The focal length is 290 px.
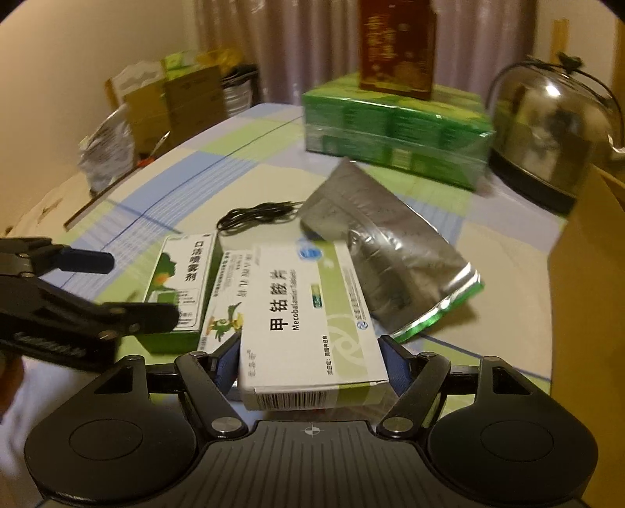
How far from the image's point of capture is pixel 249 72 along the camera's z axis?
121.2 centimetres

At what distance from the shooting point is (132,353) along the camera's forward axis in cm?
20.0

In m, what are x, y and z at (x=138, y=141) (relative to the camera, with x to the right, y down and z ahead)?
(-0.692, -0.517, 0.940)

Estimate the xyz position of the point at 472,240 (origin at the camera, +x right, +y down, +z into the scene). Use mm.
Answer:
(171, -32, 277)

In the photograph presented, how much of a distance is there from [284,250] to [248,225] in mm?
149

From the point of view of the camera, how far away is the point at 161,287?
21.0cm

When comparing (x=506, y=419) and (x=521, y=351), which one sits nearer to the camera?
(x=506, y=419)

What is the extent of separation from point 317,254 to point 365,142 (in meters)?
0.266

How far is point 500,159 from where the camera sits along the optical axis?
35.0 centimetres

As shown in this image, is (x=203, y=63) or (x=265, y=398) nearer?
(x=265, y=398)

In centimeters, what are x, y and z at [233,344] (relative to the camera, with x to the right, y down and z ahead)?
(-3.3, 3.2, 12.0)

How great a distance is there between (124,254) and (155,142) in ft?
3.071

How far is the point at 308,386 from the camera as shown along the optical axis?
112 mm

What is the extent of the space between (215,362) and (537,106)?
0.469m

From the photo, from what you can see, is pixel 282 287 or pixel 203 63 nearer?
pixel 282 287

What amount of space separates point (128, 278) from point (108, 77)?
5.342 ft

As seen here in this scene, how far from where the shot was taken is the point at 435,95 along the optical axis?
1.185 ft

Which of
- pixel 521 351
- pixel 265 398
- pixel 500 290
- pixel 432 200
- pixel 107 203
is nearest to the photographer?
pixel 265 398

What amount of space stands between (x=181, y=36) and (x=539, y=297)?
83.40 inches

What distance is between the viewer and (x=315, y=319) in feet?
0.445

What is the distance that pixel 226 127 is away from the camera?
0.525m

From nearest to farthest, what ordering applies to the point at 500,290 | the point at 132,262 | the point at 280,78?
the point at 500,290, the point at 132,262, the point at 280,78

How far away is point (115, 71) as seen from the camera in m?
1.067
